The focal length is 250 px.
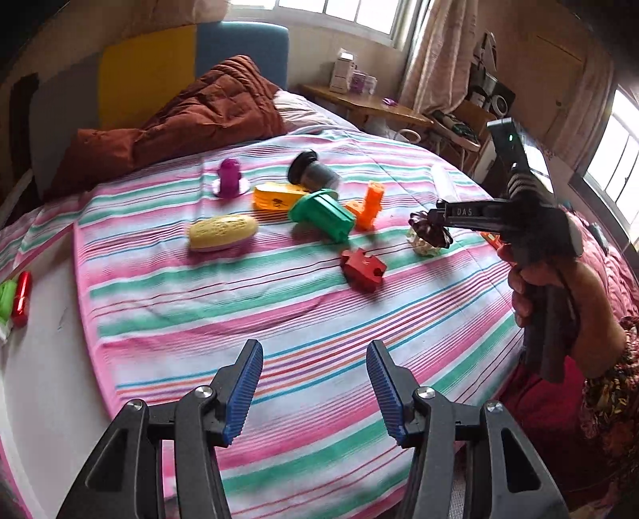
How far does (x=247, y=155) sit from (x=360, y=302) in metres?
0.309

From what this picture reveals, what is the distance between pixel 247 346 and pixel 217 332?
0.079 m

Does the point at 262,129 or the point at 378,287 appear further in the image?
the point at 262,129

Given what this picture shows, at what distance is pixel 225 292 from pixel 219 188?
17.5 centimetres

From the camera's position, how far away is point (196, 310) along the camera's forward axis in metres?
0.186

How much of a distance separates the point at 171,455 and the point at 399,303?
0.230m

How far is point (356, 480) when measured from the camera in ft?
0.399

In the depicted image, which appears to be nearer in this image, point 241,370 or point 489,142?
point 241,370

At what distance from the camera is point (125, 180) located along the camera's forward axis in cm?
28.6

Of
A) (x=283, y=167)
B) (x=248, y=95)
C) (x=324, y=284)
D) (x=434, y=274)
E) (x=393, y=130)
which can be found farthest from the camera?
(x=393, y=130)

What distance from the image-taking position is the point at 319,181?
11.72 inches

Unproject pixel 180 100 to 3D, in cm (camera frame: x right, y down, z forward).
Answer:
(-32.8, -43.8, 41.6)

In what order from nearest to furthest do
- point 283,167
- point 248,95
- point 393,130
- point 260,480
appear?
point 260,480
point 283,167
point 248,95
point 393,130

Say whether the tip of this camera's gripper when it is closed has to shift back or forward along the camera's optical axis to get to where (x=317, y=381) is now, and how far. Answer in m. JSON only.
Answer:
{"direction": "forward", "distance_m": 0.036}

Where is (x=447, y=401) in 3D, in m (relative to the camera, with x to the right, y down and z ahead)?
(0.047, 0.043, 0.069)

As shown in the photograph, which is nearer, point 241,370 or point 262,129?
point 241,370

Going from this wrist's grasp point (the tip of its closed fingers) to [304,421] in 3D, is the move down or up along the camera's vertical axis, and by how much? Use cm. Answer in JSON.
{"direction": "down", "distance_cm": 6.1}

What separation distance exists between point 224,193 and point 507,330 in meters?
0.400

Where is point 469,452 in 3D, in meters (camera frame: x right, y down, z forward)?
(0.055, 0.062, 0.058)

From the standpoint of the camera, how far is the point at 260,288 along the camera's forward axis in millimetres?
214

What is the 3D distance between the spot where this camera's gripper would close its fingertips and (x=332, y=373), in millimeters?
56

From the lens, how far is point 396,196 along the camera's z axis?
36.7 cm

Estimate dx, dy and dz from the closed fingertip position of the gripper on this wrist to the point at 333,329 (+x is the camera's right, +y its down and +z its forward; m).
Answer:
(0.016, 0.007, 0.069)

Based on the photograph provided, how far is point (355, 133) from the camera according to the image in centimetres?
52.9

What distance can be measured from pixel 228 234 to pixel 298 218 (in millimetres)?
86

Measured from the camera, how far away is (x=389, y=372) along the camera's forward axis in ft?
0.297

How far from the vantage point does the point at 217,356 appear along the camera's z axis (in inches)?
6.48
